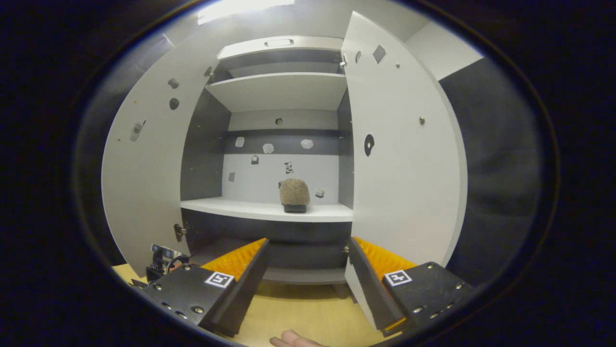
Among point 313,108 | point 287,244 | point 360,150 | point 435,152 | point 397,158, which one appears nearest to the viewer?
point 435,152

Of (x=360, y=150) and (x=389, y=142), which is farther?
(x=360, y=150)

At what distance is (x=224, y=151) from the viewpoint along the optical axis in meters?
0.609

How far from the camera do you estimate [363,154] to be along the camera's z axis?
0.277 meters

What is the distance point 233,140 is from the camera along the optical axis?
0.610 m

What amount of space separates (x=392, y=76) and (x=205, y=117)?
575 mm

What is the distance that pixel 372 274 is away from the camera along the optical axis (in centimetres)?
7.8

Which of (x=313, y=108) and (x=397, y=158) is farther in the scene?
(x=313, y=108)

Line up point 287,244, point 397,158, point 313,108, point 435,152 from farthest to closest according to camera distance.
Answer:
1. point 313,108
2. point 287,244
3. point 397,158
4. point 435,152

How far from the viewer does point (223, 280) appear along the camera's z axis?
0.059 metres

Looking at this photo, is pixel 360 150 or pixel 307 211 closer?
pixel 360 150

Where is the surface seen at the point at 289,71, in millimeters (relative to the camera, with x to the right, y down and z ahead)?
(-84, -524, 522)

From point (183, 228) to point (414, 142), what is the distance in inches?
21.35

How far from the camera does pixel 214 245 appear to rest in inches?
17.06

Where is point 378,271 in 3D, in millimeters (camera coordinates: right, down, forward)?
(49, 74, 81)

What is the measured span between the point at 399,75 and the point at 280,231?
25.22 inches

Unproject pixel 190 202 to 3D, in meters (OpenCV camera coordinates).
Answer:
(-0.357, 0.085, 0.358)

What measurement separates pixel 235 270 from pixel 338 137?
0.624 meters

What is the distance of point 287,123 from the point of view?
0.617 meters

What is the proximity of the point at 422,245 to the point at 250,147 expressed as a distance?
0.658 meters

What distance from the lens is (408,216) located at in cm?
13.6

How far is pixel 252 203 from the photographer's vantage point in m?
0.484

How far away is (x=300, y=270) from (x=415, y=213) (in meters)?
0.371
